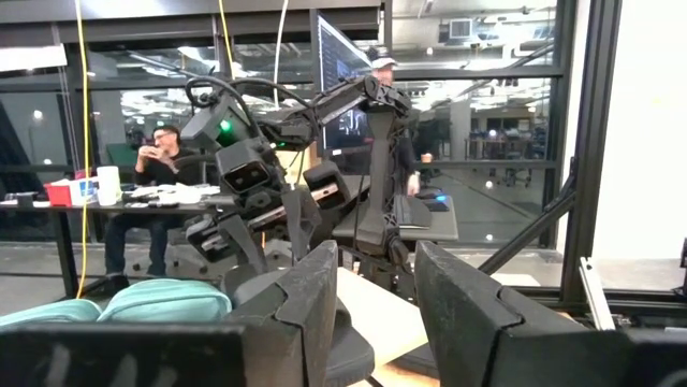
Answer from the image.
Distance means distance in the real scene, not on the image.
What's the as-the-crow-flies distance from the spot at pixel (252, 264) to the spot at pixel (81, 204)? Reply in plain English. Approximately 224 centimeters.
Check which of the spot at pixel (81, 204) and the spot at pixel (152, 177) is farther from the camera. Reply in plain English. The spot at pixel (152, 177), I'd say.
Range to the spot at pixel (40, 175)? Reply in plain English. Depth: 358 centimeters.
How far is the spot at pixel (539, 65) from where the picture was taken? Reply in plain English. That's 322 centimeters.
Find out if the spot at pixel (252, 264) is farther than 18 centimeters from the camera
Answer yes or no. Yes
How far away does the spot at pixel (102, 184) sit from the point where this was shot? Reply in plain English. Maybe 209 centimeters.
